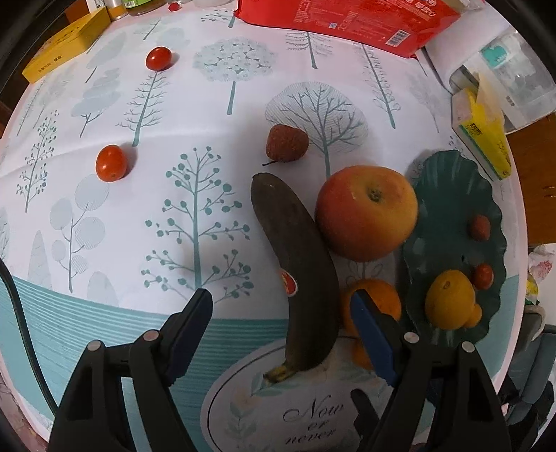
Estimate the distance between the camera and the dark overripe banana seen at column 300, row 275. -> 128 millimetres
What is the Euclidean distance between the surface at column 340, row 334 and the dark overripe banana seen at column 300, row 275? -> 74 millimetres
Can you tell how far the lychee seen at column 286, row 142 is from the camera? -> 143 millimetres
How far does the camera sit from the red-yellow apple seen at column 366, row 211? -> 113 millimetres
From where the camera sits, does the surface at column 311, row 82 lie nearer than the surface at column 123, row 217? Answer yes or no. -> No
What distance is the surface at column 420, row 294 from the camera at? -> 160 millimetres
